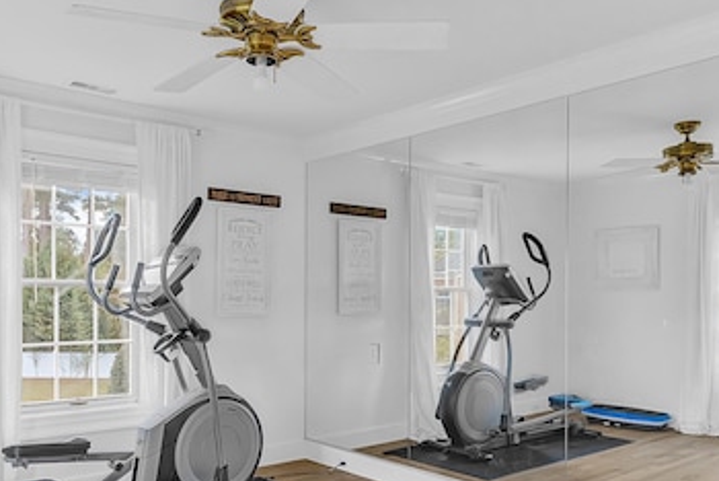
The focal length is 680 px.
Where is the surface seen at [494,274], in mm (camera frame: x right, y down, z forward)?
(805, 216, 4147)

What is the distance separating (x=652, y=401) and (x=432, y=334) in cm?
149

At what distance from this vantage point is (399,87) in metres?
4.28

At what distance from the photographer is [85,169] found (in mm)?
4395

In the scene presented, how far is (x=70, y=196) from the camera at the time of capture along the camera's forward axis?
4380mm

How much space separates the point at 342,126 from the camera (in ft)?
17.2

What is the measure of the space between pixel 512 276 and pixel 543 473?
115 cm

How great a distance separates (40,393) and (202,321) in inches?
47.4

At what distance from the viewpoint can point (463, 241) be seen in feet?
14.2

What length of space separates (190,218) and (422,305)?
174 cm

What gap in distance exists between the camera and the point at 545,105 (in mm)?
3964

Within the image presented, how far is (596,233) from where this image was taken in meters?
3.70

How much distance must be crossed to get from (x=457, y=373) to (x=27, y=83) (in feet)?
10.6

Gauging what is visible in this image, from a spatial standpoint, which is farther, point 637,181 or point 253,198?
point 253,198

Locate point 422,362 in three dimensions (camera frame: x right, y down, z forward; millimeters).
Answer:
(423, 849, 4627)

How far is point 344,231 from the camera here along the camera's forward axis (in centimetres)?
522

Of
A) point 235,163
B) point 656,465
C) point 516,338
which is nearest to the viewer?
point 656,465

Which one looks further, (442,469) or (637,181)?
(442,469)

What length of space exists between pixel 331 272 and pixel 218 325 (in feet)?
3.19

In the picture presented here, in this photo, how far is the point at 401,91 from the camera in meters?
4.37

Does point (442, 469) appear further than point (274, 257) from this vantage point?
No

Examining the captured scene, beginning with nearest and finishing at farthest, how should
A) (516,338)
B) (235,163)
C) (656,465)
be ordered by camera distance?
(656,465), (516,338), (235,163)

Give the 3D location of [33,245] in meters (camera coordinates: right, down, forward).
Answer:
(-2.08, 0.04, 4.20)
